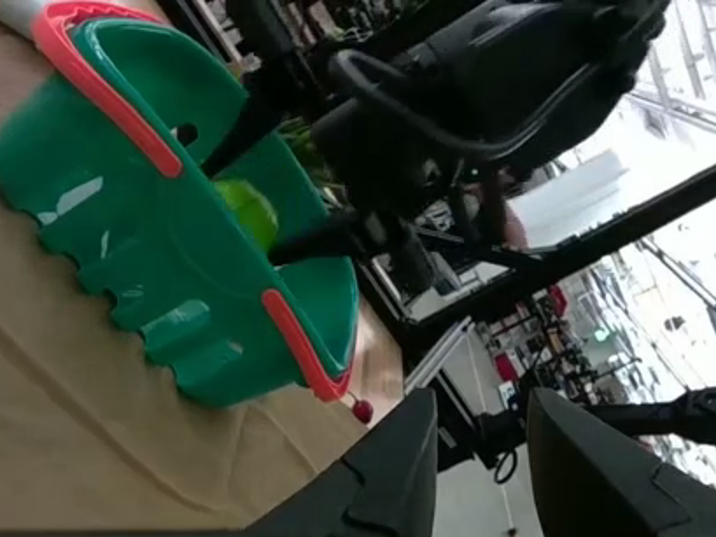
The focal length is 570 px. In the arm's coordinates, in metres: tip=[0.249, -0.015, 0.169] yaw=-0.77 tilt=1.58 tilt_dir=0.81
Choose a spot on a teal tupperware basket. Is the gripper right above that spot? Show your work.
Teal tupperware basket: at (244, 322)
Where the gripper would land: left of the picture
Offset right in the picture ≈ -0.018 m, after correcting for the viewing angle (in raw pixels, the point is right of the landing spot)
Offset up in the picture ≈ 0.176 m
Picture right, in the arm's axes = (cos(yaw), sin(yaw)) = (cos(-0.77), sin(-0.77)) = (0.718, -0.696)
Picture up, in the arm's axes = (-sin(yaw), cos(yaw)) = (0.696, 0.718)
Move = offset right × picture right + offset up × picture up = -0.018 × (0.718, -0.696) + 0.176 × (0.696, 0.718) = (0.110, 0.139) m
New position = tip + move = (0.249, -0.015) + (0.110, 0.139) = (0.359, 0.124) m
Distance to move = √(0.110² + 0.139²) = 0.177 m
Lined up (within 0.02 m)? 0.177 ≥ 0.02, so no
